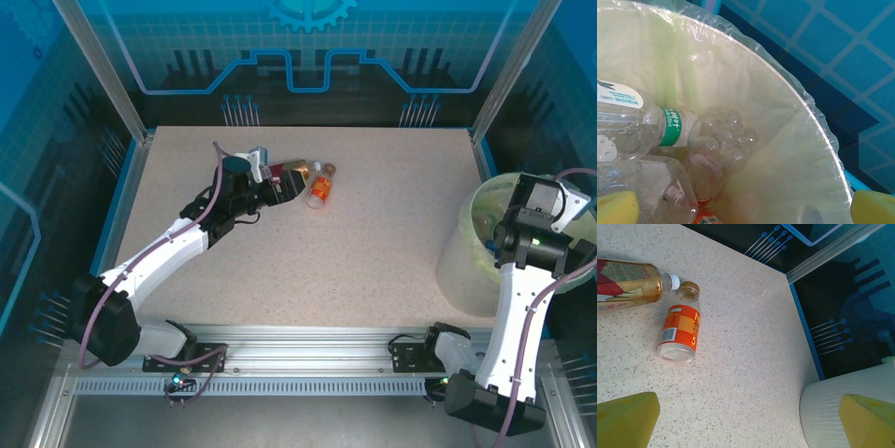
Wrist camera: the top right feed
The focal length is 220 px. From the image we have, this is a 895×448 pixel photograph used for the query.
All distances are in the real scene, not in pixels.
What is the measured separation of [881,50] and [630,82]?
0.645 ft

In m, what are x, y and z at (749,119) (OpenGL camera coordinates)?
(0.003, -0.007, -0.199)

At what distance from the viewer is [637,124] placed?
17.3 cm

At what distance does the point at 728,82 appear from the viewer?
0.18m

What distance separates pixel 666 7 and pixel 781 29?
0.09 m

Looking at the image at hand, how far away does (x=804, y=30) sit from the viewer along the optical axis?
172 millimetres

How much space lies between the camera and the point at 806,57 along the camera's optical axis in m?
0.19

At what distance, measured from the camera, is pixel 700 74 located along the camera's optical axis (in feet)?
0.60

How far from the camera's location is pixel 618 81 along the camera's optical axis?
0.586 ft

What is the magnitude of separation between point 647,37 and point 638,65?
28 mm

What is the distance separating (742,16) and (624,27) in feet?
0.31

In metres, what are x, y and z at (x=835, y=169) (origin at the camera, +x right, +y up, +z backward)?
(0.060, -0.039, -0.144)

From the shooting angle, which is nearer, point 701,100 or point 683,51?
point 683,51

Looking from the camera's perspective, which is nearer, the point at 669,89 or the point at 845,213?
the point at 845,213

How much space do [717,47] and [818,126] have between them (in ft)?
0.31

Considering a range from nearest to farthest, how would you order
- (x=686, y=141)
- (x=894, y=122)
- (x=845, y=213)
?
(x=845, y=213) → (x=894, y=122) → (x=686, y=141)

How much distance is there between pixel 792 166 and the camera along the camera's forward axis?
17.5 cm

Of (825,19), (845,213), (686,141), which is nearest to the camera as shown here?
(845,213)

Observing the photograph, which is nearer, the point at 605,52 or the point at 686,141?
the point at 605,52

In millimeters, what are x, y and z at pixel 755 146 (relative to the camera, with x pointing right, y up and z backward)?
(9, -32, -204)

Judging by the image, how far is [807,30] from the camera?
17.1 centimetres

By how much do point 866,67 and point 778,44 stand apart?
73 millimetres

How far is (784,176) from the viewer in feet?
0.60
